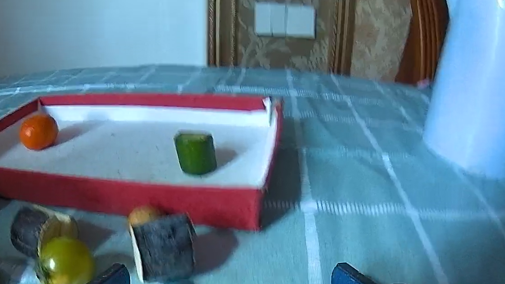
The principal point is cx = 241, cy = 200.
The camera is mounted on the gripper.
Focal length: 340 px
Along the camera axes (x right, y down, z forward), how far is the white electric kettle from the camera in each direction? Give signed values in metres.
[0.272, -0.074, 0.279]

